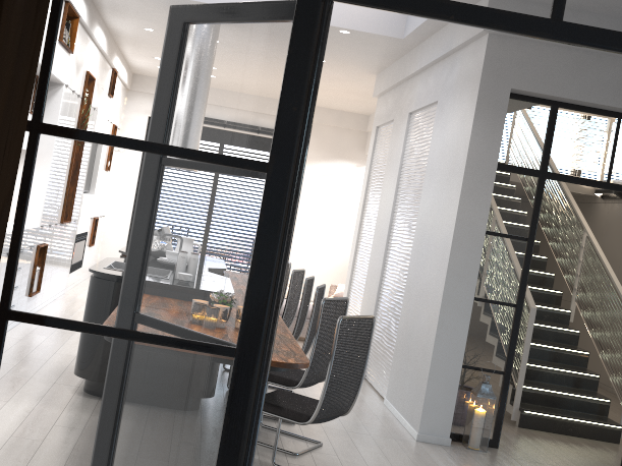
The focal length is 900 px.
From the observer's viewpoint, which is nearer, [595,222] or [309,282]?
[309,282]

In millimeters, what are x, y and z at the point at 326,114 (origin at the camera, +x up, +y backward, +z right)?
(1972, -15025, 248)

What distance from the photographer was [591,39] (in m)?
2.54

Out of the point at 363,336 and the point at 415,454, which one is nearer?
the point at 363,336

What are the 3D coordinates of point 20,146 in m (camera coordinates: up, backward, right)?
(0.20, -1.99, -0.66)

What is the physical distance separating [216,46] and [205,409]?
0.99 meters

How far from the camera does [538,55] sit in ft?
22.4

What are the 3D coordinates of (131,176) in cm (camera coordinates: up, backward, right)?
(15, -242, -49)

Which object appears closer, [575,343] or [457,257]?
[457,257]

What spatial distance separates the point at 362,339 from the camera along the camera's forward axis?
5095 mm

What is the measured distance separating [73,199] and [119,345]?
16.3 inches

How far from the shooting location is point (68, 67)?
2.39 m

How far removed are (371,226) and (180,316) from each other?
7.84 meters

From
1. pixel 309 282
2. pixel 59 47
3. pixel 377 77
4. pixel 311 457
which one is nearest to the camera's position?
pixel 59 47

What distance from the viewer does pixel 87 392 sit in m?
2.42

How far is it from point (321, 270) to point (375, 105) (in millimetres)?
3031

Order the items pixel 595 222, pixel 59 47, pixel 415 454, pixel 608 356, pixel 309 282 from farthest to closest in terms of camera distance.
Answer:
1. pixel 595 222
2. pixel 608 356
3. pixel 309 282
4. pixel 415 454
5. pixel 59 47

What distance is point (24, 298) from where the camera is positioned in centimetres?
239

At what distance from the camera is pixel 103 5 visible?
2.39 m

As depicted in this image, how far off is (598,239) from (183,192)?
11097mm

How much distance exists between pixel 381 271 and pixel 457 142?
7.63ft

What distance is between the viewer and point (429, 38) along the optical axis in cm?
850

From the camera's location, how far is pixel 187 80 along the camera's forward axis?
243 cm
